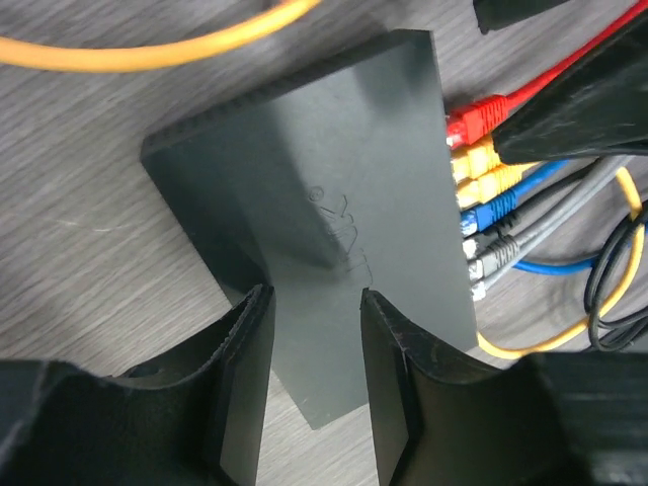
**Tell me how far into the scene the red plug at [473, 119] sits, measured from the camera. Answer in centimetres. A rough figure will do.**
16

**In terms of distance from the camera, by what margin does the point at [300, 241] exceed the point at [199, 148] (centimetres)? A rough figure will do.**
3

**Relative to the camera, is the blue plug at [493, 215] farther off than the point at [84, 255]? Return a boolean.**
true

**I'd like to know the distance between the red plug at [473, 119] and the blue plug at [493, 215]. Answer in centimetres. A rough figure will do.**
5

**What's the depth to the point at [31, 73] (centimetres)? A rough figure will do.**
12

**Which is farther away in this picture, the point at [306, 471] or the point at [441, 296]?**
point at [306, 471]

